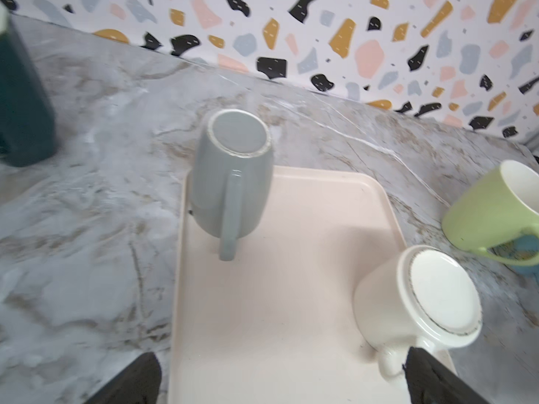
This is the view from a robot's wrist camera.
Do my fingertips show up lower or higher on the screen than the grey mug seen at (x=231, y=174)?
Lower
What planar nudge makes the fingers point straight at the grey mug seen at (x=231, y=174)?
Left: 4.2 centimetres / up: 3.2 centimetres
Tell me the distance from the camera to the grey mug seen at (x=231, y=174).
19.3 centimetres
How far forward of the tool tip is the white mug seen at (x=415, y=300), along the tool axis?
8.6 centimetres
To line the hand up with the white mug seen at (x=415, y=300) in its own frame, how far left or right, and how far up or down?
Right: 10.3 centimetres / down: 5.1 centimetres
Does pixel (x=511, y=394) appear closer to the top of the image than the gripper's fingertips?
No
